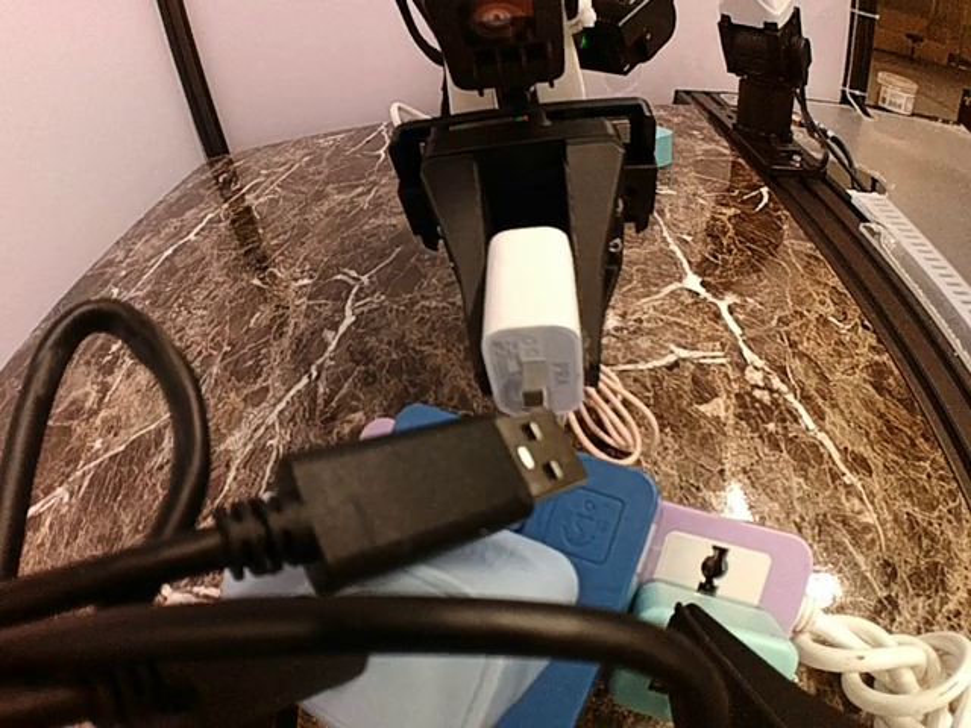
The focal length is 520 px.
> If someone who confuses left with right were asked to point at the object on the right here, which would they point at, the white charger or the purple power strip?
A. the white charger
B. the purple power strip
A
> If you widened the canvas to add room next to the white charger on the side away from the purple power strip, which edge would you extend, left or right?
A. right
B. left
B
